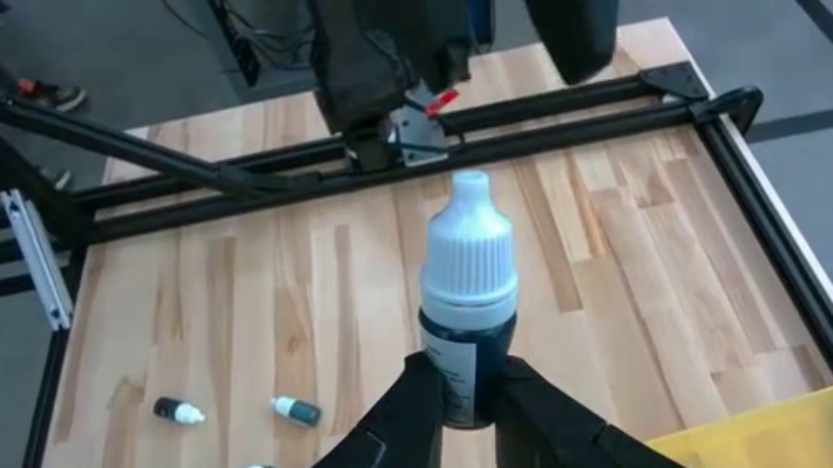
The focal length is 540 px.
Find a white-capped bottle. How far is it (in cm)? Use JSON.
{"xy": [469, 280], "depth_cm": 8.9}
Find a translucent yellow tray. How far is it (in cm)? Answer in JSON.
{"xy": [822, 440], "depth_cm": 42.2}
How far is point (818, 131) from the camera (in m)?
1.631
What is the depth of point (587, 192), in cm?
58.6
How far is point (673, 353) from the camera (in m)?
0.486
